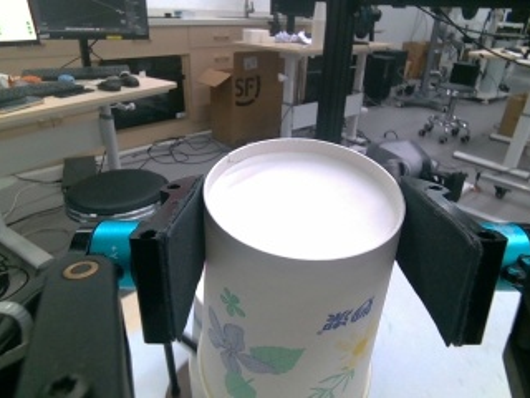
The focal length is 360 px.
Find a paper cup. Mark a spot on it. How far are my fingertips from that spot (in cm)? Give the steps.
Where the fingertips would meet: pixel (299, 222), depth ~ 11.4 cm
Paper cup: pixel (305, 203), depth ~ 9.3 cm
Forward = object depth - fingertip depth = 9.3 - 11.4 = -2.1 cm
Right of the fingertips ~ 0.0 cm
Down from the fingertips ~ -0.6 cm
Straight-line distance = sqrt(forward**2 + right**2 + down**2) = sqrt((-2.1)**2 + 0.0**2 + (-0.6)**2) = 2.2 cm
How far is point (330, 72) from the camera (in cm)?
131.4
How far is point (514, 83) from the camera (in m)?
4.586
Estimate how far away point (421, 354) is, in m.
0.375
